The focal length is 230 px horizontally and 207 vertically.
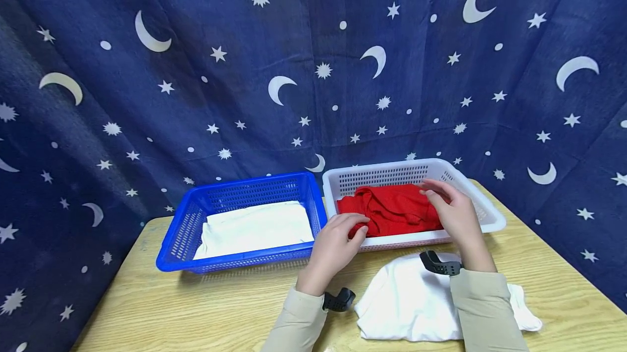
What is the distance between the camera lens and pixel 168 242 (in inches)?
19.14

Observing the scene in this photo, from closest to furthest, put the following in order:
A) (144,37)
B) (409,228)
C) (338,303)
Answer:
(338,303) < (144,37) < (409,228)

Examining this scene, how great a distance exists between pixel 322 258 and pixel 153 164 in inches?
19.85

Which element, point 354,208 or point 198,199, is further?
point 198,199

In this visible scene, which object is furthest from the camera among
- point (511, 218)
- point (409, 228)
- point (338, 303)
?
point (511, 218)

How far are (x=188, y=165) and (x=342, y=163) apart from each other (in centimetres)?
40.3

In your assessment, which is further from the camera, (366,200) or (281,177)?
(281,177)

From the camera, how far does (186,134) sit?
21.26 inches

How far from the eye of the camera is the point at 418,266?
47.4 cm

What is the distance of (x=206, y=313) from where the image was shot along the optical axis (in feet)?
1.528

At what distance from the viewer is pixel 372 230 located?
52.5cm

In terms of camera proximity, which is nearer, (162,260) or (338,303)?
(338,303)

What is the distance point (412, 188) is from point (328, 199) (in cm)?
22.8

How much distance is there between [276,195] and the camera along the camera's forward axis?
26.62 inches

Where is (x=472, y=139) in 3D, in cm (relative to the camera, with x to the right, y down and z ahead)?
(43.8, -11.1, 64.3)

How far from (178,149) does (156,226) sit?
0.975 ft

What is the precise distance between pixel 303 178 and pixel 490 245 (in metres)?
0.480

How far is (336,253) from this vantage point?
1.245 feet

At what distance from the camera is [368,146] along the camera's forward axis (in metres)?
0.614

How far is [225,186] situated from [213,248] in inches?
7.32

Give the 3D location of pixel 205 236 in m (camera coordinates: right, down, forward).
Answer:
(-0.263, 0.166, 0.563)

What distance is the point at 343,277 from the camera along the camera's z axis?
1.588 ft

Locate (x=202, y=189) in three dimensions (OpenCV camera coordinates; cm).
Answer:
(-30.3, 4.0, 62.9)
